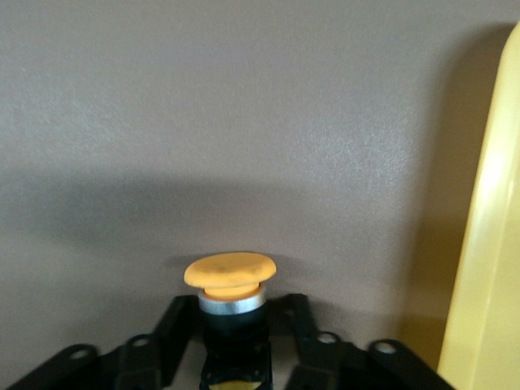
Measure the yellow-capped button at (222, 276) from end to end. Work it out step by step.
Actual span ≈ 3.6 cm
Edges: (184, 279), (273, 273)
Span in pixels = √((273 − 184)² + (279 − 273)²) = 89 px
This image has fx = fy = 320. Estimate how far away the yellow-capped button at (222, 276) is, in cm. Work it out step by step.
Depth = focal length × actual span ÷ span in pixels = 320 × 3.6 ÷ 89 = 12.9 cm
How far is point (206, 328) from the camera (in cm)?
12.6
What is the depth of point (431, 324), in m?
0.150
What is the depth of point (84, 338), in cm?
15.4
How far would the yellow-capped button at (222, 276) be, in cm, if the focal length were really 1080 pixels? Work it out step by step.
Depth = focal length × actual span ÷ span in pixels = 1080 × 3.6 ÷ 89 = 43.7 cm
